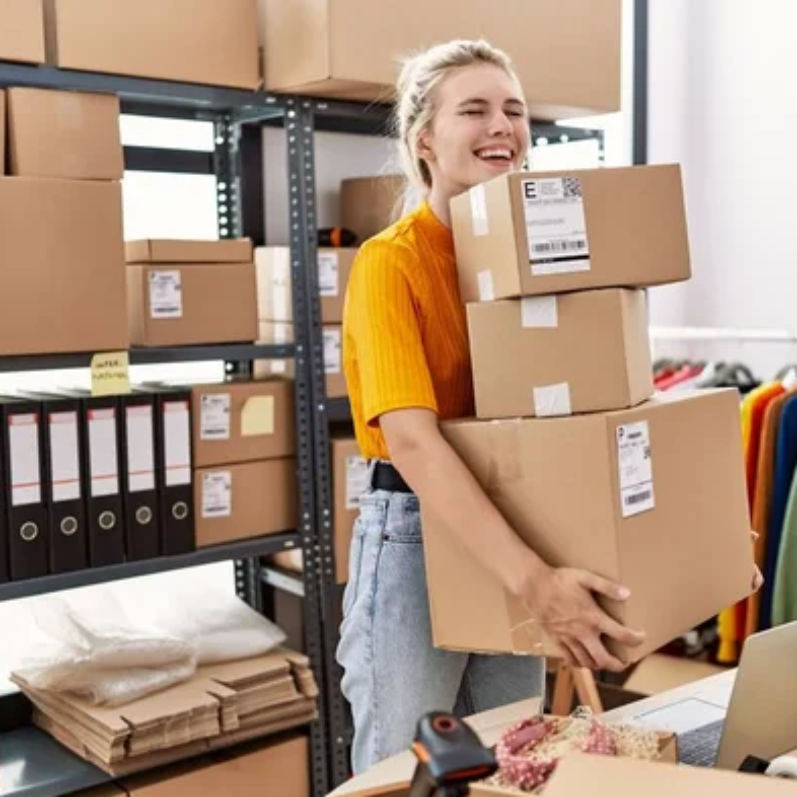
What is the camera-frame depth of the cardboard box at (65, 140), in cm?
221.5
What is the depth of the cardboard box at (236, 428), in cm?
253.5
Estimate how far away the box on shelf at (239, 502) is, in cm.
255.5
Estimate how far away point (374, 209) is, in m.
2.922
